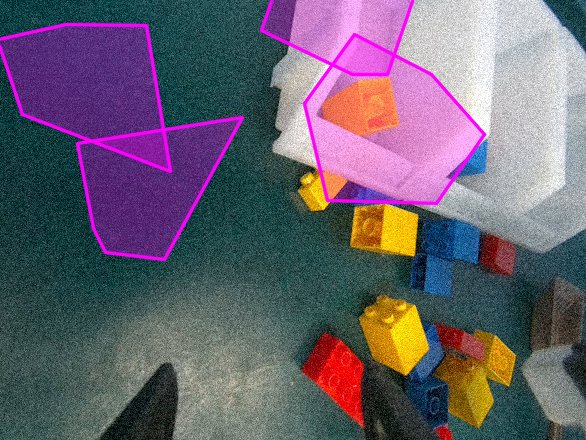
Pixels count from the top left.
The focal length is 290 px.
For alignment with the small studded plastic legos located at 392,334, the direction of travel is right.
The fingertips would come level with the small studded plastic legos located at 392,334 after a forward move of 8 centimetres.
